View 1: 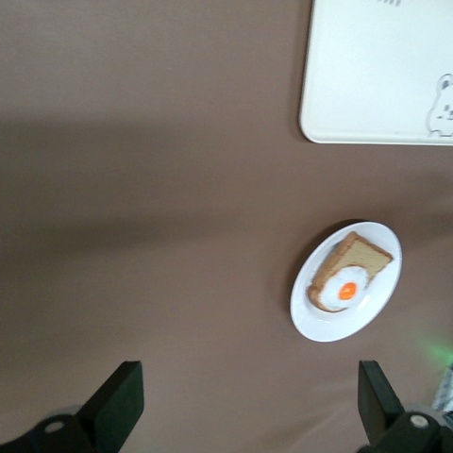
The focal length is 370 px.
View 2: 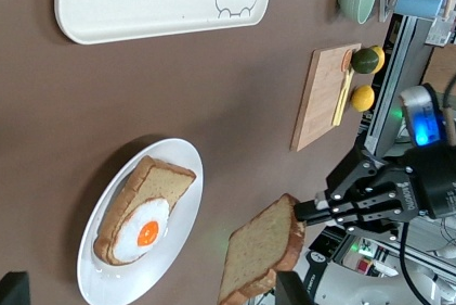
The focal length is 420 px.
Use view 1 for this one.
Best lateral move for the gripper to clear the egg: left.
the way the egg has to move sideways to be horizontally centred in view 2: right.
